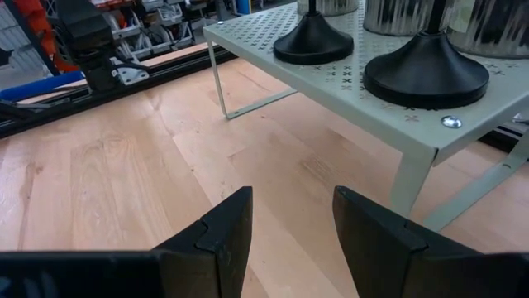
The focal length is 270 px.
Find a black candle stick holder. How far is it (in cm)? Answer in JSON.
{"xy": [423, 77], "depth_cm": 14.3}
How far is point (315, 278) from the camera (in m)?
0.22
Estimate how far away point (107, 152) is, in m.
0.39
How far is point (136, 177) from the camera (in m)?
0.34
